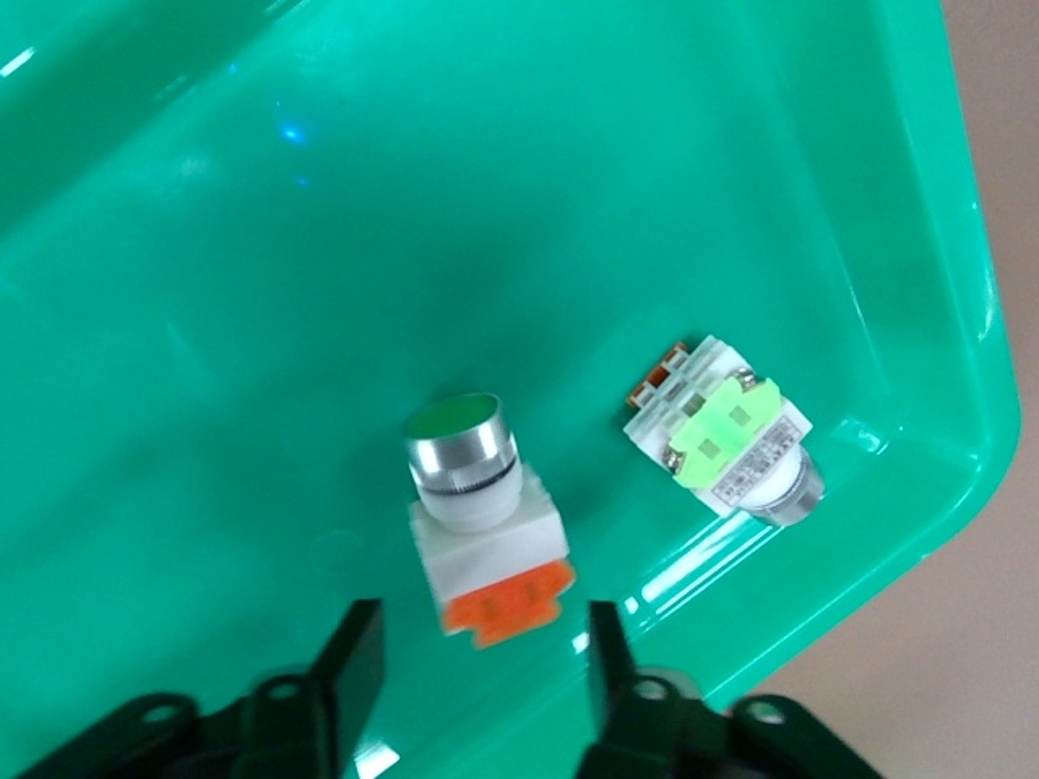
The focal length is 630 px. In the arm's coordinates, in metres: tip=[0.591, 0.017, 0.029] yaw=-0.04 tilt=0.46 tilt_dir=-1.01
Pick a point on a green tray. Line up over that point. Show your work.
Green tray: pixel (294, 223)
Spot straight below the gripper: (483, 629)
Gap right in the picture: about -0.032 m
Gap up in the picture: about 0.102 m
Picture right, in the arm's axes = (cos(yaw), sin(yaw)) = (cos(-0.04), sin(-0.04)) = (0.999, -0.040)
Picture up, in the arm's axes = (-sin(yaw), cos(yaw)) = (0.040, 0.999)
Move = gap right * picture right + gap up * picture up = -0.032 * (0.999, -0.040) + 0.102 * (0.040, 0.999) = (-0.028, 0.103) m
Target = tip + move = (0.591, 0.017) + (-0.028, 0.103) = (0.563, 0.120) m
Distance to move = sqrt((-0.028)^2 + 0.103^2) = 0.107 m
Lined up to begin with (within 0.02 m)? 0.107 >= 0.02, so no
